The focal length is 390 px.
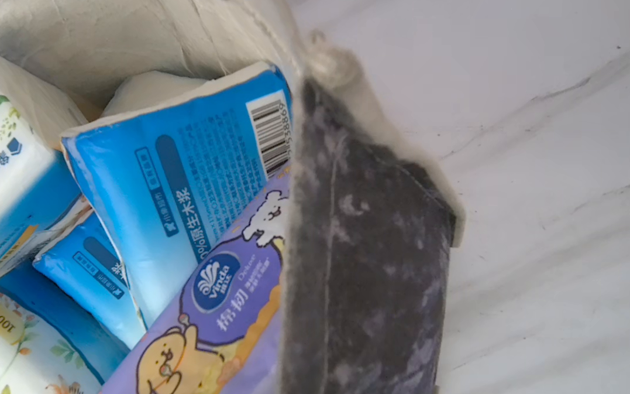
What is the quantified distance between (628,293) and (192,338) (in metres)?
0.355

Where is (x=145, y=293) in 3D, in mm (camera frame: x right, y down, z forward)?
(-65, 34, 140)

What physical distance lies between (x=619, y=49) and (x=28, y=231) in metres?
0.482

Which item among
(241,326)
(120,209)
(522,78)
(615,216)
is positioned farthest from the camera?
(522,78)

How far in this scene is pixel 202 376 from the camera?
0.341 ft

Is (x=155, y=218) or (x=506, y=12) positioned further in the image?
(x=506, y=12)

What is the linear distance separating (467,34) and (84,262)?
39.9 centimetres

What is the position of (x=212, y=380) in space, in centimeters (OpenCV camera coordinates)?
(-2.9, 4.8, 10.3)

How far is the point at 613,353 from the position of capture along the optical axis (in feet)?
1.043

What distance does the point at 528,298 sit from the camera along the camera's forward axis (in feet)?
1.108

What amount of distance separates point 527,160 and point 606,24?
0.463 ft

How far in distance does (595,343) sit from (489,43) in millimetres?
267

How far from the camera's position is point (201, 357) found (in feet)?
0.353

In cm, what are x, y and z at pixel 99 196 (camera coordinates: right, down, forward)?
(-7.9, 0.0, 13.6)

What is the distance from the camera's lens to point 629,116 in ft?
1.238

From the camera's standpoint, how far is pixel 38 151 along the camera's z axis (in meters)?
0.145

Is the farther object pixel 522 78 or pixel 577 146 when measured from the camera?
pixel 522 78

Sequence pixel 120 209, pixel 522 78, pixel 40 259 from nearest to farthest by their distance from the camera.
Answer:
pixel 120 209
pixel 40 259
pixel 522 78

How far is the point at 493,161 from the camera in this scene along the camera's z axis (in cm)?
38.0

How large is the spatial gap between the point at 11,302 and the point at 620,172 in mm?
454

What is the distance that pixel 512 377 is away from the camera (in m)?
0.320

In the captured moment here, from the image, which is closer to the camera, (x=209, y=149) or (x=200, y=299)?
(x=200, y=299)

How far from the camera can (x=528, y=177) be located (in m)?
0.371
